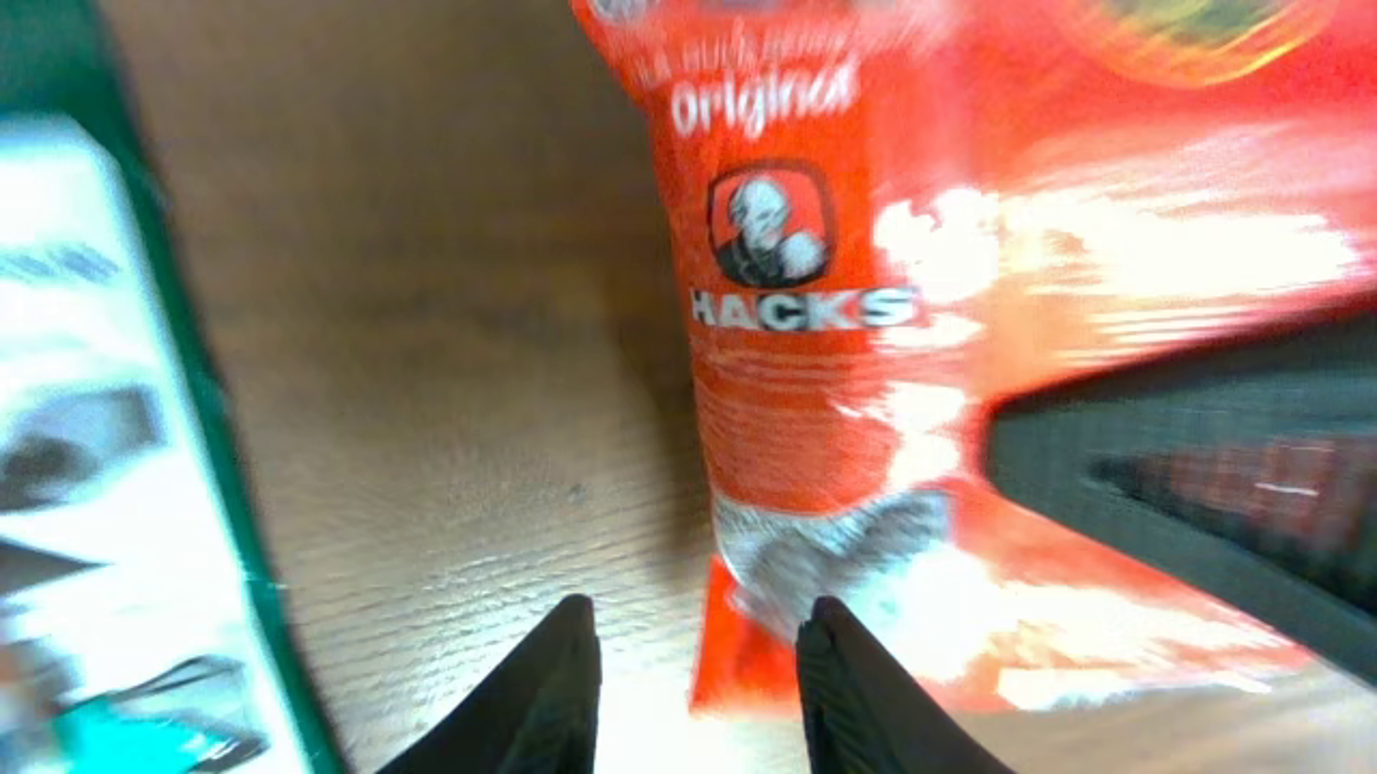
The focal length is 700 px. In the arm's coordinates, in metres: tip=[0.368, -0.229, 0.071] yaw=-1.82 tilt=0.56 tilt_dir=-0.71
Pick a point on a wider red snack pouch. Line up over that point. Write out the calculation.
Wider red snack pouch: pixel (876, 181)
Spot straight below the gripper: (600, 537)
Error right in the picture: about 0.022 m
Error up in the picture: about 0.062 m
Picture right, in the arm's axes = (cos(yaw), sin(yaw)) = (cos(-1.82), sin(-1.82)) = (-0.247, -0.969)
Picture up, in the arm's axes = (-sin(yaw), cos(yaw)) = (0.969, -0.247)
Move = error right * picture right + error up * picture up = 0.022 * (-0.247, -0.969) + 0.062 * (0.969, -0.247) = (0.055, -0.037) m
New position = tip + move = (0.368, -0.229) + (0.055, -0.037) = (0.423, -0.266) m
Distance to move = sqrt(0.055^2 + (-0.037)^2) = 0.066 m
Lined up to begin with (within 0.02 m)? 0.066 >= 0.02, so no
